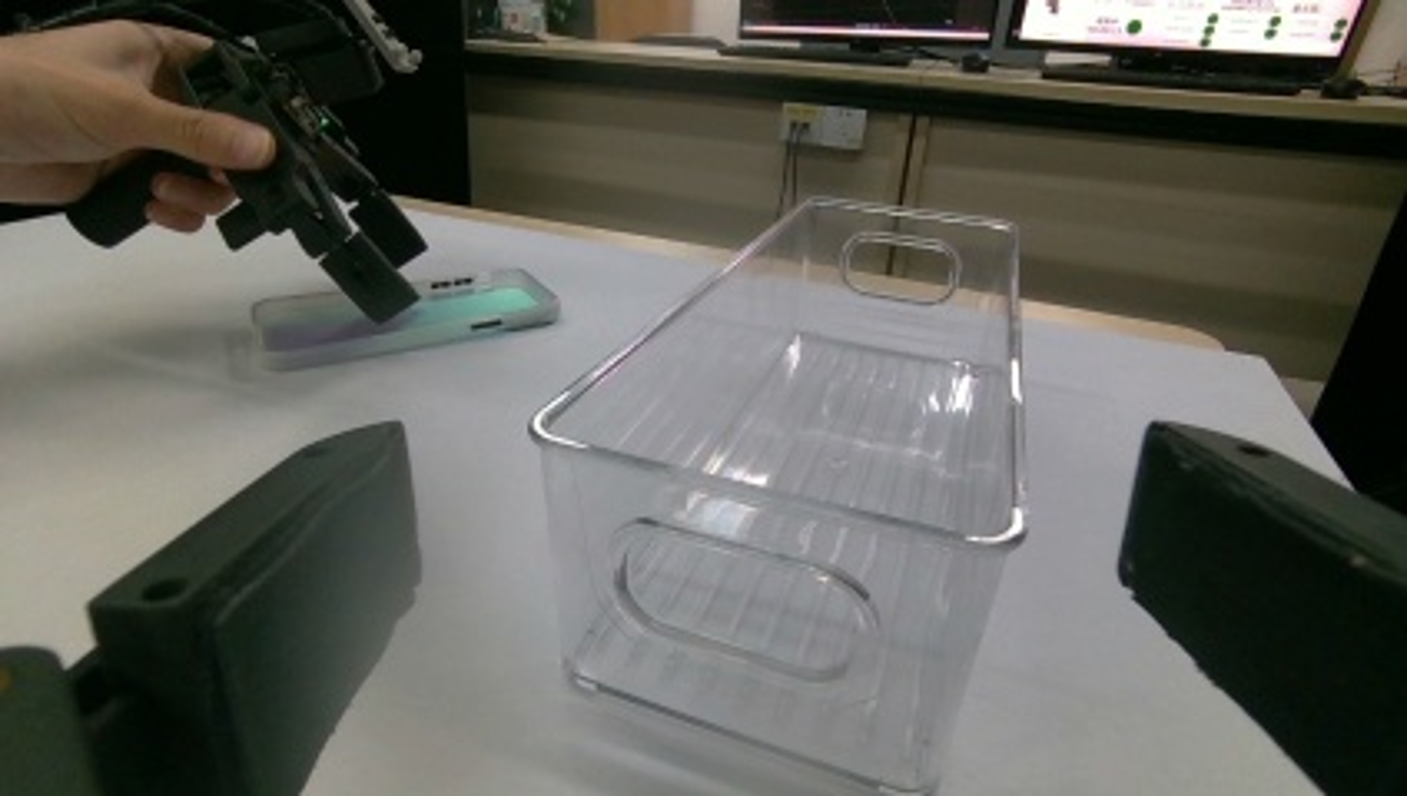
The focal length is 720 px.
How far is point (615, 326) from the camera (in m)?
0.390
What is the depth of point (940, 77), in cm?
104.6
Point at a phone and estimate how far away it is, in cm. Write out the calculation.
Position in the image: (313, 330)
Opposite edges: (252, 338), (551, 295)
Apparent size = sqrt((551 - 252)**2 + (338 - 295)**2) = 302 px
Real size ~ 14.6 cm
Depth = focal length * real size / apparent size = 720 * 14.6 / 302 = 34.8 cm
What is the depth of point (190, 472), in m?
0.258
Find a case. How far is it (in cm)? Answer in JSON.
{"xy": [784, 462], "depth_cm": 27.7}
